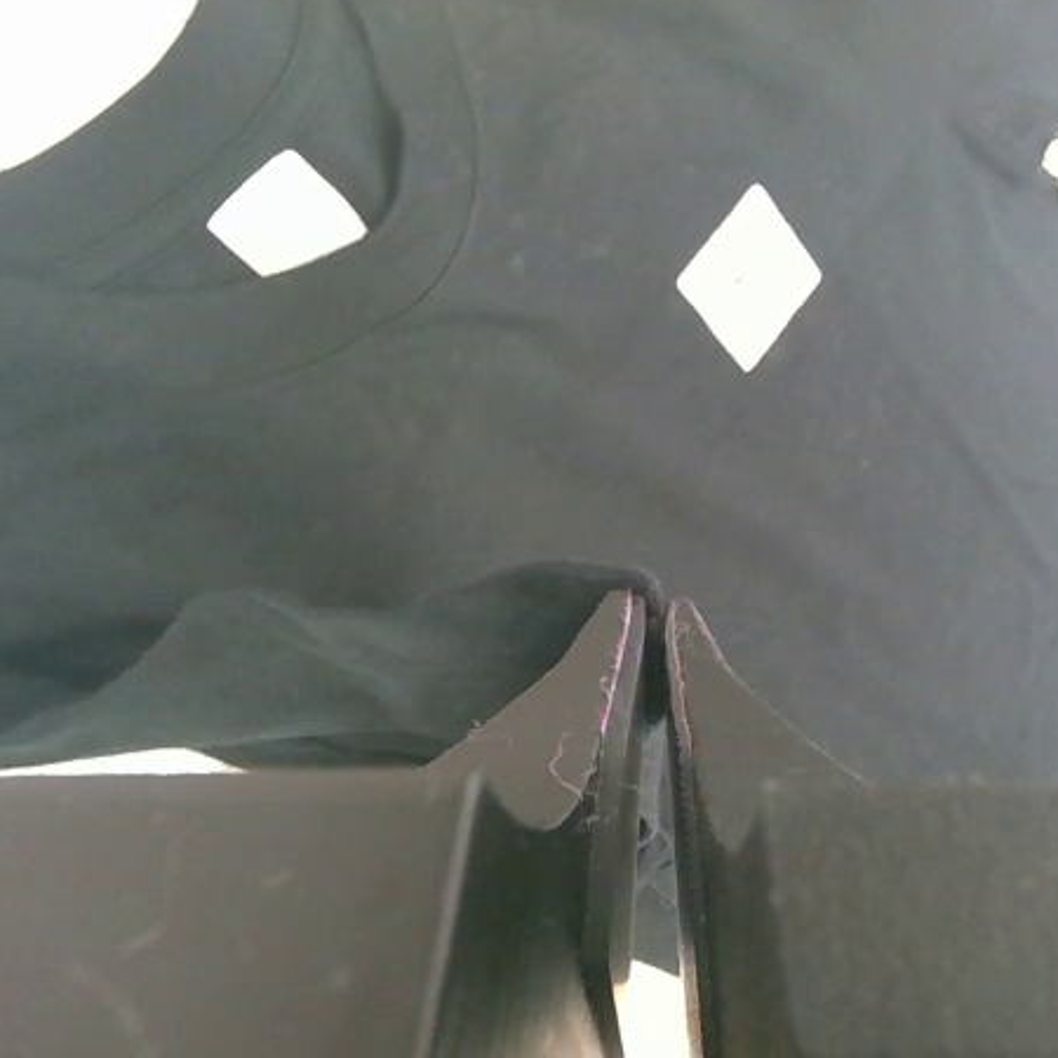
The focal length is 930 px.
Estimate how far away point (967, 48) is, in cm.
37.3
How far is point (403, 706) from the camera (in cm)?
27.6
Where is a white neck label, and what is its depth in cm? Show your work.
Position in the image: (285, 217)
Edges: (249, 264), (329, 184)
Span in the image = sqrt((329 - 249)**2 + (264 - 184)**2) = 113 px
True span ~ 3.1 cm
Depth = focal length * true span / span in the image = 930 * 3.1 / 113 = 25.5 cm
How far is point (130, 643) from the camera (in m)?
0.253
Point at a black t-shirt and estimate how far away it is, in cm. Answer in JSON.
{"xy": [229, 499], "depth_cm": 25.9}
